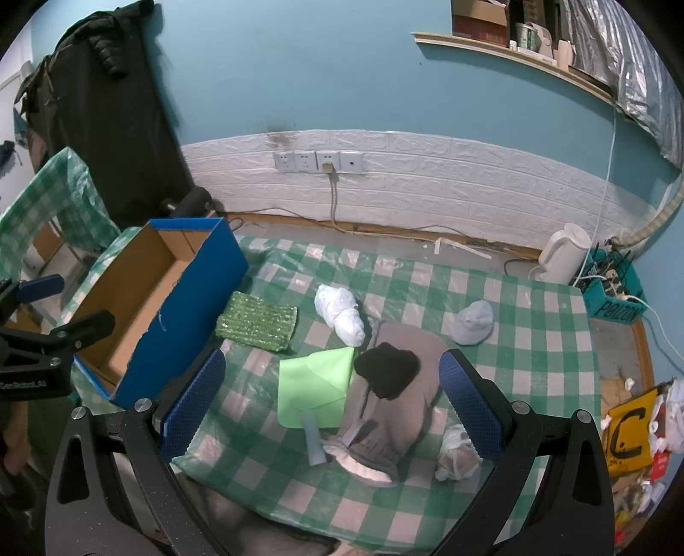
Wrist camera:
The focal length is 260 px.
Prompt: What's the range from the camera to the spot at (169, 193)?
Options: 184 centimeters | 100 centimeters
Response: 100 centimeters

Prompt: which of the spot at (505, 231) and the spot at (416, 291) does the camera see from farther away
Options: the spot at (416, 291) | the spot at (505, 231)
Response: the spot at (505, 231)

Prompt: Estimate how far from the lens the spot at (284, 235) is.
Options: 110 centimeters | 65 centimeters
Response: 110 centimeters

